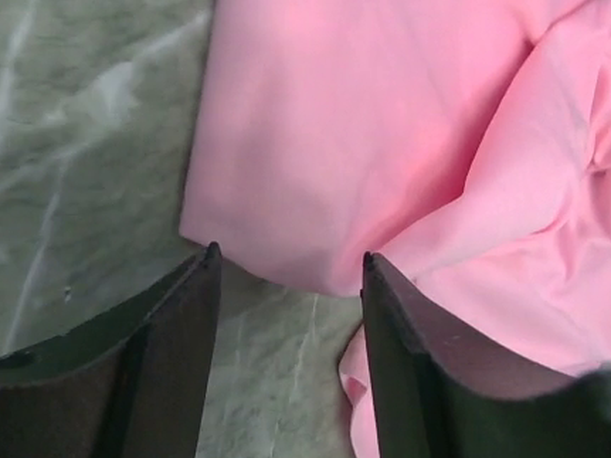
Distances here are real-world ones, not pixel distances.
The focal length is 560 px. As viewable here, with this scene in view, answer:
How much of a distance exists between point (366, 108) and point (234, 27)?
52 millimetres

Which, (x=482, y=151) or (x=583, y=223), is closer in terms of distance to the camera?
(x=482, y=151)

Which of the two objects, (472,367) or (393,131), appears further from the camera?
(393,131)

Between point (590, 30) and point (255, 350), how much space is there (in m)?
0.232

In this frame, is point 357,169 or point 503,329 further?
point 503,329

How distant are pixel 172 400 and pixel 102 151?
0.084 meters

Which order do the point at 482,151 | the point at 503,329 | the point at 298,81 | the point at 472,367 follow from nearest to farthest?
1. the point at 472,367
2. the point at 298,81
3. the point at 482,151
4. the point at 503,329

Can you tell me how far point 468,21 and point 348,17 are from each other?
83 mm

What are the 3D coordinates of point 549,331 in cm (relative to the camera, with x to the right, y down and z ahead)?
(13.5, 5.6, 30.8)

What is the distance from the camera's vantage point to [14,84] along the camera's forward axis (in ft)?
0.468

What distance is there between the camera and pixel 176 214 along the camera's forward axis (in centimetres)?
17.6

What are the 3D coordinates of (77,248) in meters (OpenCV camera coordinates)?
(-0.065, 0.006, 0.159)

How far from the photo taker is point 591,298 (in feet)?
1.080

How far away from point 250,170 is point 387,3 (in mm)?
79

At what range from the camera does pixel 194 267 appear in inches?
5.09

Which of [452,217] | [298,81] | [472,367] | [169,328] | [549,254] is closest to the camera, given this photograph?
[472,367]

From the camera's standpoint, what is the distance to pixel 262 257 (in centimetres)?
17.7

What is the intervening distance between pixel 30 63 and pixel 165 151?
0.044 m

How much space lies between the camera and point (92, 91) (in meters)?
0.155

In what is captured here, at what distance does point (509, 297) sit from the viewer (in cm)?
28.6

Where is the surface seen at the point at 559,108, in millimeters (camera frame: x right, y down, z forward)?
(114, -54, 245)

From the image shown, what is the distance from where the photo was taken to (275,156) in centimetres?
17.1

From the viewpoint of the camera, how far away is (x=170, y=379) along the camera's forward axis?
10.4 cm
